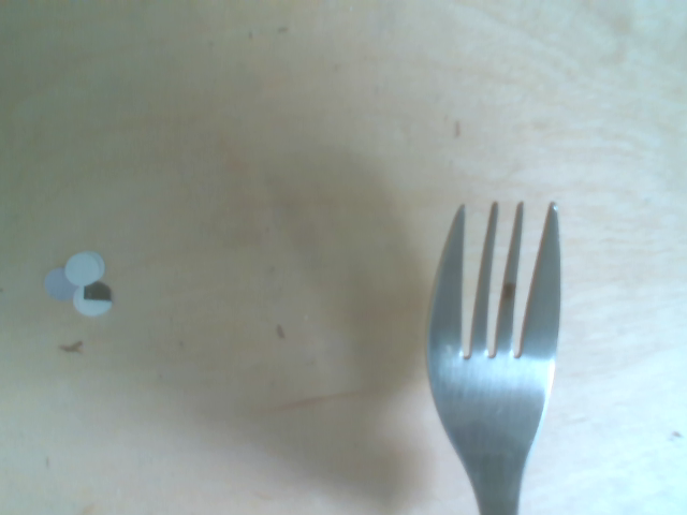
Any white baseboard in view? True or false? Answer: False
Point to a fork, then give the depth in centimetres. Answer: (496, 354), 14.4 centimeters
